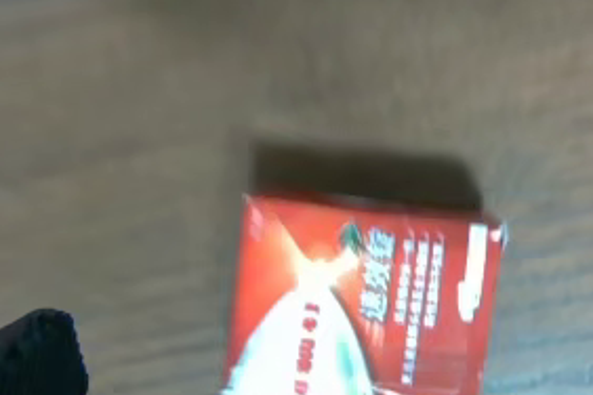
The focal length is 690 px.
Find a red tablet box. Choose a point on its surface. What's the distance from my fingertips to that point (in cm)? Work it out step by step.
Where the fingertips would meet: at (381, 342), depth ≈ 9.5 cm
Red tablet box: at (366, 278), depth ≈ 22.2 cm
Forward = object depth - fingertip depth = 22.2 - 9.5 = 12.7 cm
Right of the fingertips ≈ -0.6 cm
Down from the fingertips ≈ 2.4 cm
Total distance = √(forward² + right² + down²) = √(12.7² + (-0.6)² + 2.4²) = 12.9 cm
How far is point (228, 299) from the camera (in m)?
0.26
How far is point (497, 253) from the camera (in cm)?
22.6
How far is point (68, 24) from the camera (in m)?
0.26
